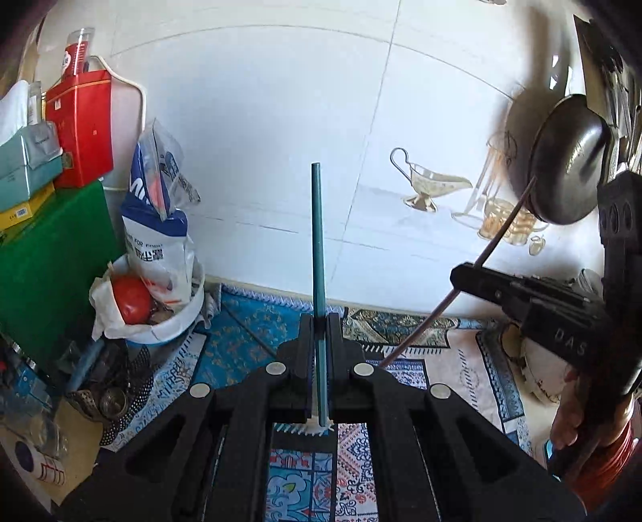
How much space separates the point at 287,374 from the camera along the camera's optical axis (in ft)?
0.255

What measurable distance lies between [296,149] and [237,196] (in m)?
0.114

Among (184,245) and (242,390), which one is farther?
(184,245)

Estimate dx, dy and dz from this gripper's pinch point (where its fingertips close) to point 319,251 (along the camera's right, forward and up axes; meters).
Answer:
(-0.001, 0.012, 0.039)

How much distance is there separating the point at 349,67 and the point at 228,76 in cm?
15.5

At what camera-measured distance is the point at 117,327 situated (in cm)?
23.7

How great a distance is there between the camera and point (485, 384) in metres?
0.387

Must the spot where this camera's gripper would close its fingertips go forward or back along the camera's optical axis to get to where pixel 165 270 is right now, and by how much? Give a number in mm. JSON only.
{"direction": "forward", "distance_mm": 145}

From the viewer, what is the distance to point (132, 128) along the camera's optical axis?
270mm

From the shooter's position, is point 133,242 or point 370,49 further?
point 133,242

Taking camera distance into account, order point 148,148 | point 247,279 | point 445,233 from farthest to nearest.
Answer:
point 247,279, point 445,233, point 148,148

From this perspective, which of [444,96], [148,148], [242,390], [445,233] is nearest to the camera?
[242,390]

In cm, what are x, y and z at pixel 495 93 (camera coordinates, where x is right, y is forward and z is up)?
(23.8, 21.5, 22.6)

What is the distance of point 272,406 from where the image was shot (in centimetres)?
6.8

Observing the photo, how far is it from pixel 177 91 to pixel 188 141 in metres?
0.083

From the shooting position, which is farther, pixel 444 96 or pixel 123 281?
pixel 123 281

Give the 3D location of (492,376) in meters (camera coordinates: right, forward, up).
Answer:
(0.378, 0.402, -0.261)

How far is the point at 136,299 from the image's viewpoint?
10.75 inches

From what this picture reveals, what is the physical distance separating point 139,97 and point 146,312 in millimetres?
333

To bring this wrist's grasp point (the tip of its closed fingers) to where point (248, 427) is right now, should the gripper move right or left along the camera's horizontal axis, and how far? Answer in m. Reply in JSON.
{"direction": "left", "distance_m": 0.020}

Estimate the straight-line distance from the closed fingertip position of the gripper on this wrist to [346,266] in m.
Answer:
0.285

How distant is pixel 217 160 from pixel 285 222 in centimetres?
13.9

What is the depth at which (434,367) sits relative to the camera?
41.7cm

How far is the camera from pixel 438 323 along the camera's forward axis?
1.447 ft

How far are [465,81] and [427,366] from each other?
0.483 meters

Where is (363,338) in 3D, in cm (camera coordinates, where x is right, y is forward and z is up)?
(8.1, 45.4, -15.4)

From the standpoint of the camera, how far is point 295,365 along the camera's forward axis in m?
0.083
